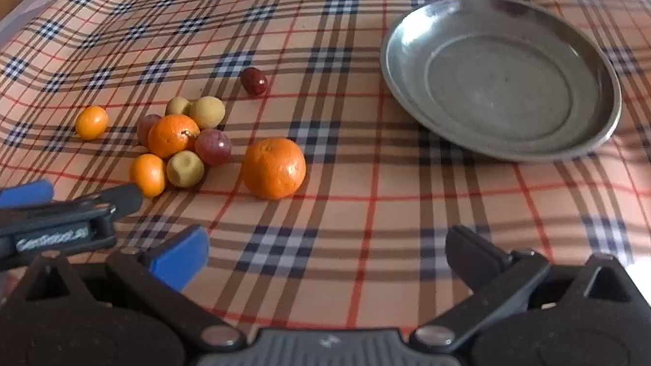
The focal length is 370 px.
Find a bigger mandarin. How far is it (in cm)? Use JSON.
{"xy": [275, 165], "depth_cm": 22.9}
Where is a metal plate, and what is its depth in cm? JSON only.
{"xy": [497, 75], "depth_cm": 29.6}
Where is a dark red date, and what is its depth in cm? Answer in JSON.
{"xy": [253, 79], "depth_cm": 31.1}
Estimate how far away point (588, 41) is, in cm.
27.0
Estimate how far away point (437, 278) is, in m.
0.16
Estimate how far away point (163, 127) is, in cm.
26.2
